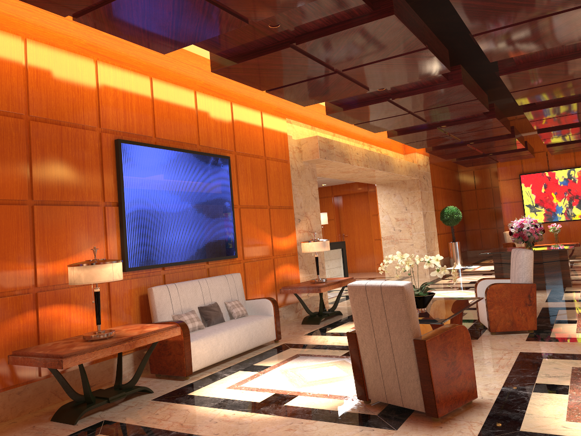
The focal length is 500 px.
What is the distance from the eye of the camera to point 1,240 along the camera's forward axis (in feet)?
14.3

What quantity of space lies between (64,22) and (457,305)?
5022 millimetres

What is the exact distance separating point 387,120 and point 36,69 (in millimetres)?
5844

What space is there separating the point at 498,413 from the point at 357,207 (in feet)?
45.0

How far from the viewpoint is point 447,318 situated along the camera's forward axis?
4.55 metres

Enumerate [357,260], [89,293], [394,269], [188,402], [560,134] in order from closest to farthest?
[188,402] → [89,293] → [560,134] → [394,269] → [357,260]

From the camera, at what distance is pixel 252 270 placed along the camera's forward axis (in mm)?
7476

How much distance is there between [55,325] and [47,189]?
4.21ft

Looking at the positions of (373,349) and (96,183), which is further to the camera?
(96,183)

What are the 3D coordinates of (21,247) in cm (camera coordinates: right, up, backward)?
(-241, -45, -450)

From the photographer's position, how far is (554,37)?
5.52 meters

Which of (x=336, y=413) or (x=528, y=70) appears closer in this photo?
(x=336, y=413)

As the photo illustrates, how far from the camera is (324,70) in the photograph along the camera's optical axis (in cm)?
596

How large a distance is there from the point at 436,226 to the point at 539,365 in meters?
11.1

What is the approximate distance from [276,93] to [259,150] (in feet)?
4.78

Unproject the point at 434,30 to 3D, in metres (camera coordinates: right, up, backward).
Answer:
(2.10, 2.44, -7.32)

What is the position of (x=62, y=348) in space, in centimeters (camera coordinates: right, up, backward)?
(-184, -122, -407)

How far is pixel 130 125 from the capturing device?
5.76 m

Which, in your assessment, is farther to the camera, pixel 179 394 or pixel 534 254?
pixel 534 254

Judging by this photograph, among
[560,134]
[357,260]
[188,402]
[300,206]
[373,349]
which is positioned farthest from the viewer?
[357,260]

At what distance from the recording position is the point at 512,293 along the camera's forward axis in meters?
5.88

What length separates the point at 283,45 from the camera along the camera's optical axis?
17.1 feet

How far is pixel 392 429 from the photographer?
3374 millimetres
